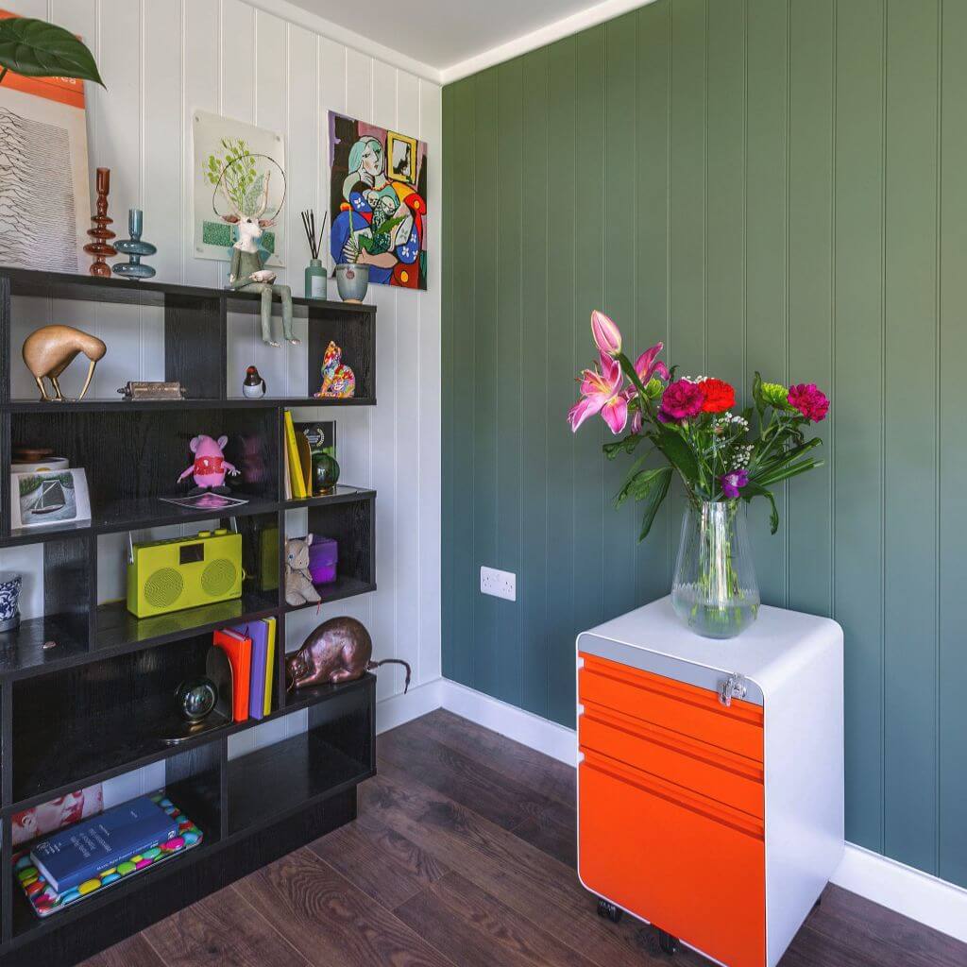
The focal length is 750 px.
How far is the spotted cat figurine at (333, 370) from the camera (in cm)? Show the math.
Endpoints: (334, 341), (325, 399)
Physical size ≈ 17.1 cm
Size in the image = √((334 - 325)² + (399 - 341)²) = 59 px
Distance = focal length · physical size / size in the image = 750 · 17.1 / 59 = 217.4 cm
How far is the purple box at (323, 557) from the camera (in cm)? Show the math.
Endpoints: (322, 536), (322, 585)
Physical size ≈ 14.7 cm
Size in the image = 585 - 536 = 49 px
Distance = focal length · physical size / size in the image = 750 · 14.7 / 49 = 225.0 cm
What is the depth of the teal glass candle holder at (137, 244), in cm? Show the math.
Endpoints: (136, 208), (134, 279)
Physical size ≈ 16.4 cm
Size in the image = √((136 - 134)² + (279 - 208)²) = 71 px
Distance = focal length · physical size / size in the image = 750 · 16.4 / 71 = 173.2 cm
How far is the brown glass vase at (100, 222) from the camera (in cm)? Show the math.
Endpoints: (100, 167), (100, 277)
Physical size ≈ 25.9 cm
Size in the image = 277 - 167 = 110 px
Distance = focal length · physical size / size in the image = 750 · 25.9 / 110 = 176.6 cm
